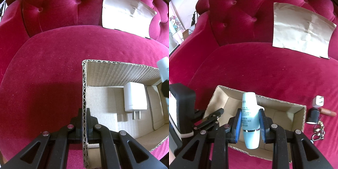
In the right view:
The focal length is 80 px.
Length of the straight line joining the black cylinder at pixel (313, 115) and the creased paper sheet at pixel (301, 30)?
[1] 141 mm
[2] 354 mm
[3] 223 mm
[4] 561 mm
[2] 354 mm
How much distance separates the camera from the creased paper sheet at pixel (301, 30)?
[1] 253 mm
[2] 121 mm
[1] 253 mm
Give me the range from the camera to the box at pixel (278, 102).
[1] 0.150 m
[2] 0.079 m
[1] 0.150 m
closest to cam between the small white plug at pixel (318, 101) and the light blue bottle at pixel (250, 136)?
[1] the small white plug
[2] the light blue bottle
[2] the light blue bottle
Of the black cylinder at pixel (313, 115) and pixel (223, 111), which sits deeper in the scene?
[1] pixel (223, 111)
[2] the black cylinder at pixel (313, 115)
[1] pixel (223, 111)
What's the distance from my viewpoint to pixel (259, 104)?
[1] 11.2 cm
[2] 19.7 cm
[2] 19.7 cm
